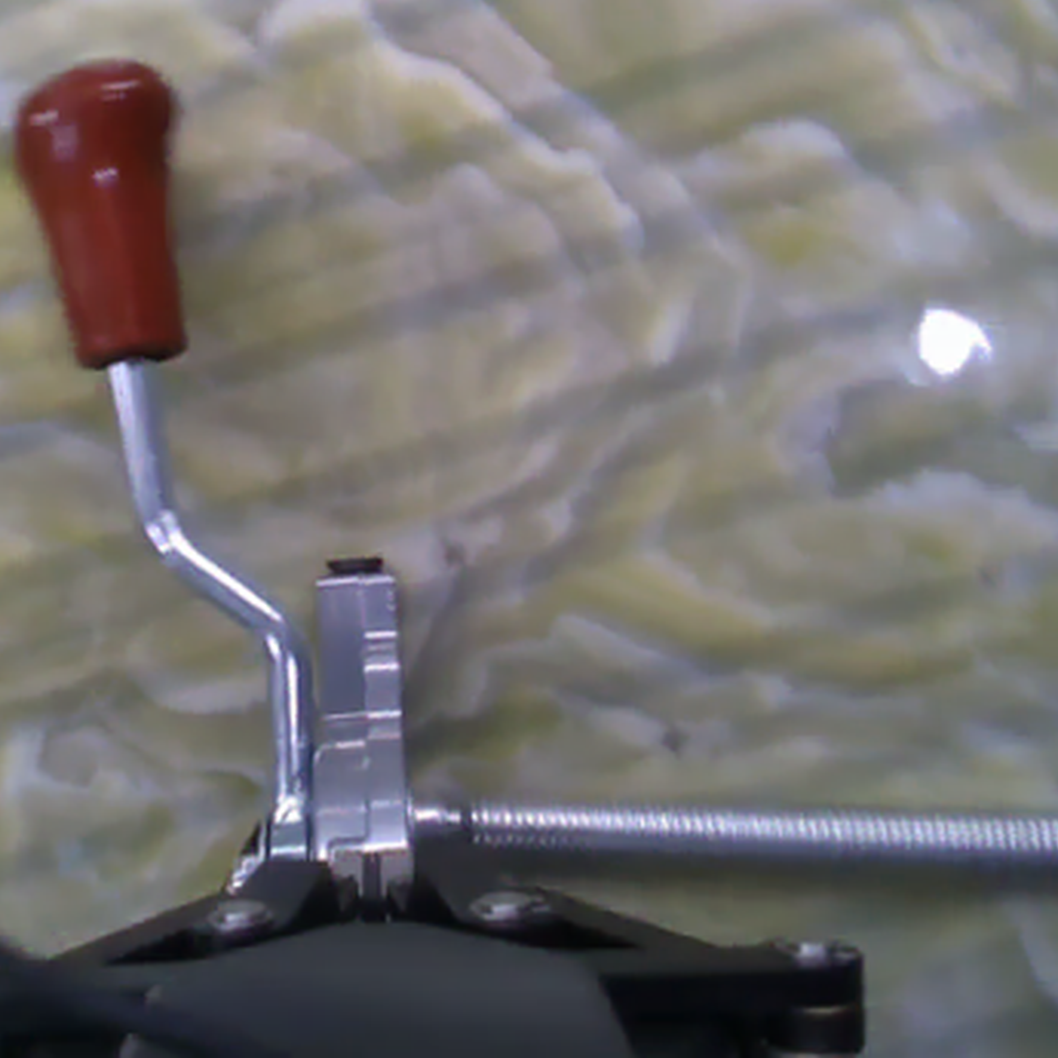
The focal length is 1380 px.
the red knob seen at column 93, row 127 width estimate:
3 cm
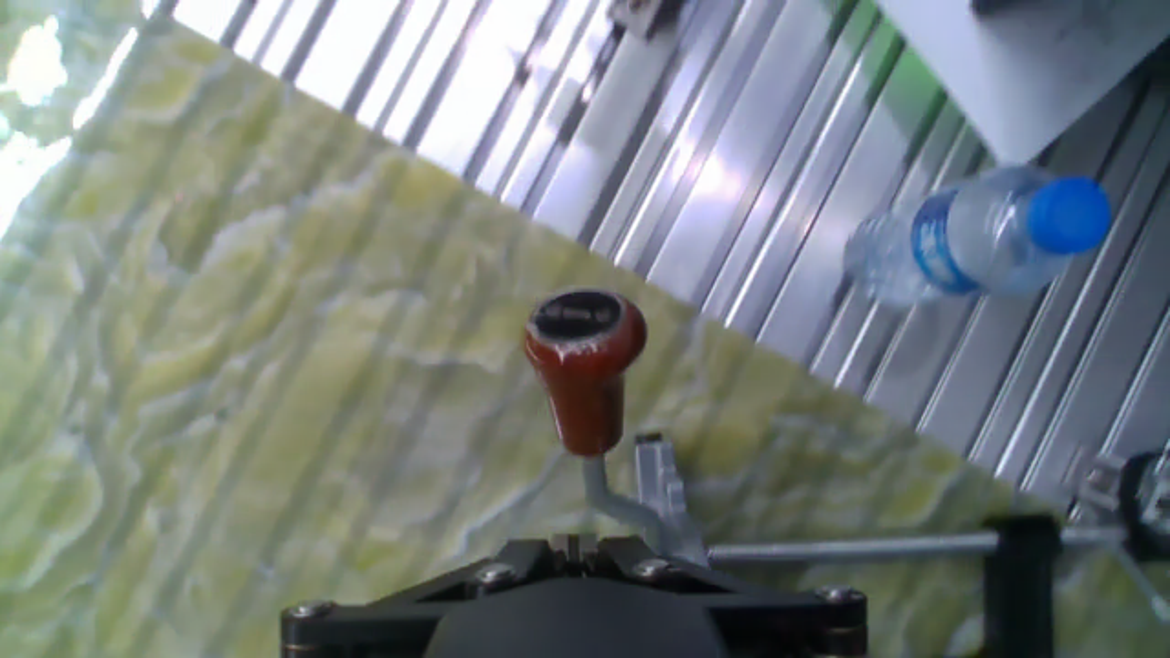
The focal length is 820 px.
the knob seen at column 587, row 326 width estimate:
4 cm
